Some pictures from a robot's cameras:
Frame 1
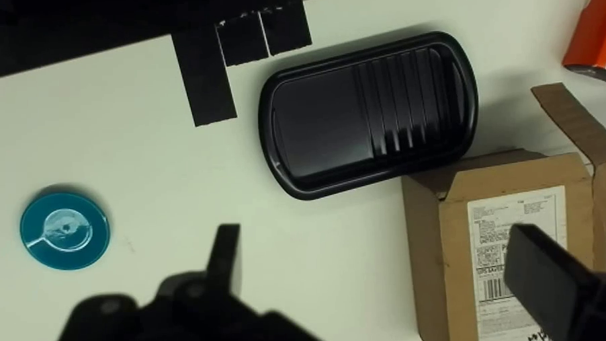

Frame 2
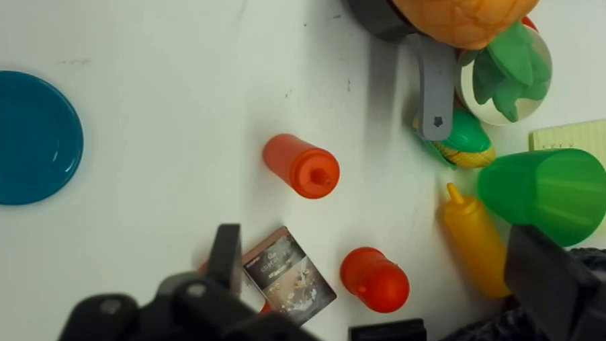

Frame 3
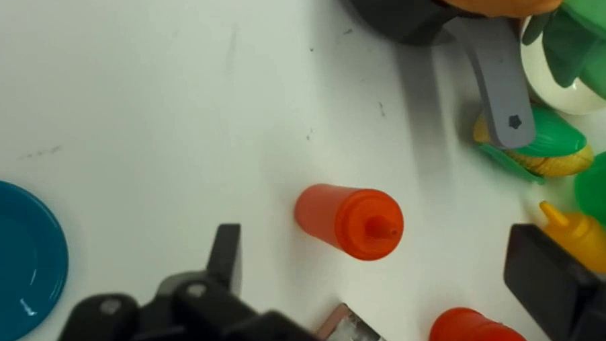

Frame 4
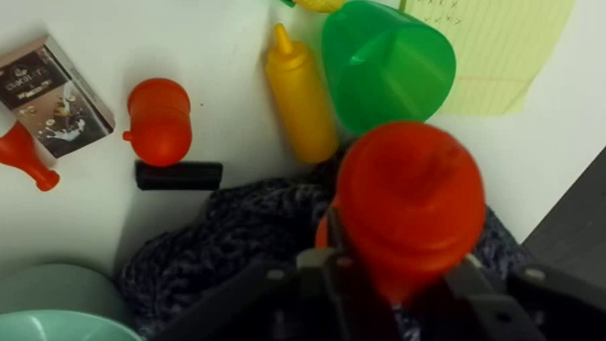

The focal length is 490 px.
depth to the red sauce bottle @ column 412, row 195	0.123 m.
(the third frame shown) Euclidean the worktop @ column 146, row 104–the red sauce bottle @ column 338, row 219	0.144 m.
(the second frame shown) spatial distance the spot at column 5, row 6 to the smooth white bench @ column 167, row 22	0.113 m.
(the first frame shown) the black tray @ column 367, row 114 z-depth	0.585 m.
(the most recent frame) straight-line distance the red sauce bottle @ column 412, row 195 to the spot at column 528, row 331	0.040 m.
